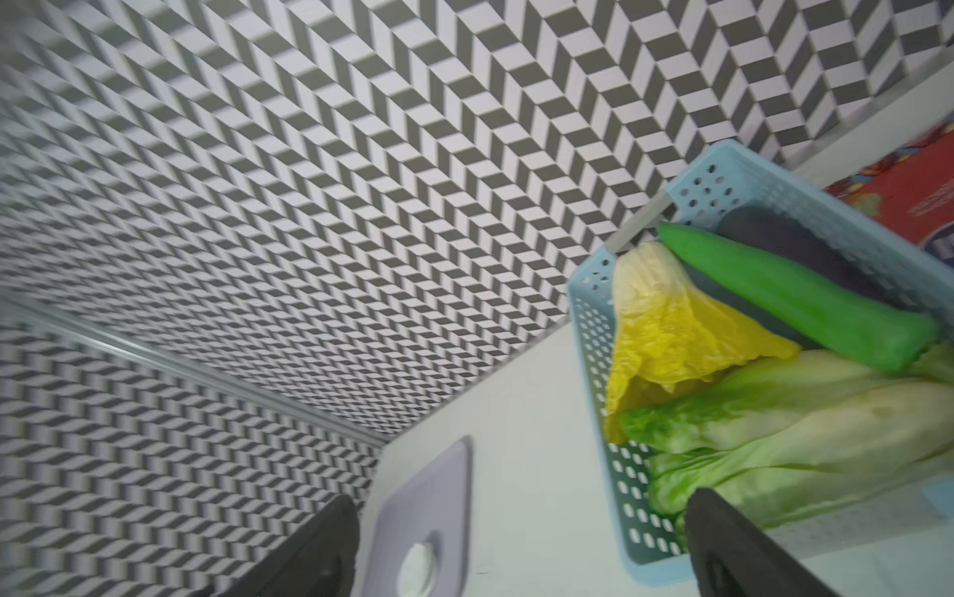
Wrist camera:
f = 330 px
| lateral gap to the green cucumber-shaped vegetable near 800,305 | Right: 17.3 centimeters |
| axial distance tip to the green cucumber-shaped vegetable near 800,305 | 11.1 centimeters |
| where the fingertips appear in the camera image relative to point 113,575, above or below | Above |
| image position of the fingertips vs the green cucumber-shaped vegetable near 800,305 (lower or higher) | Lower |
